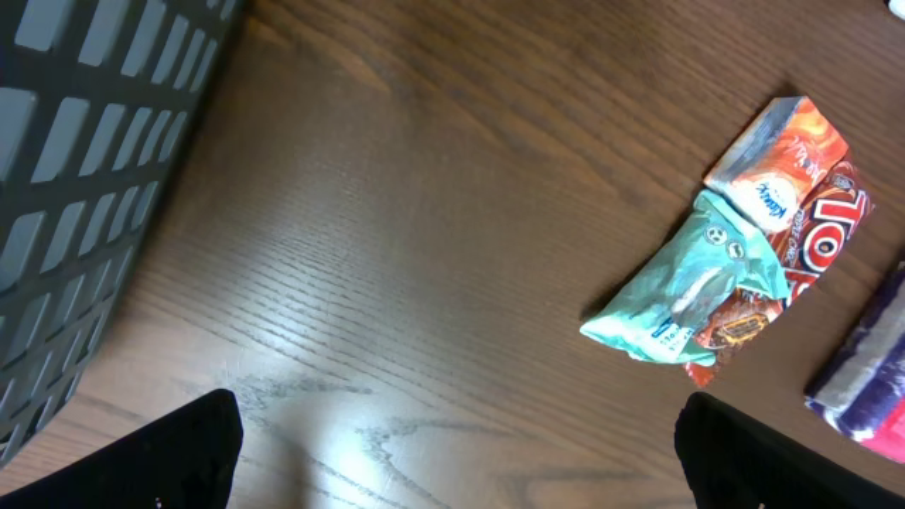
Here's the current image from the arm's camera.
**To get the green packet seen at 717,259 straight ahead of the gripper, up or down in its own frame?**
down

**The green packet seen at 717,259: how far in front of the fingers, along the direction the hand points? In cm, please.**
18

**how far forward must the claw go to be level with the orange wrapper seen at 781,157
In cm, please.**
21

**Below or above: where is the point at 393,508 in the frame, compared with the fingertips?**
below

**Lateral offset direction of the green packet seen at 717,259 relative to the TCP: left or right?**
right

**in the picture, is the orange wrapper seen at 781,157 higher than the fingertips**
yes

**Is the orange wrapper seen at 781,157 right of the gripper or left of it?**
right

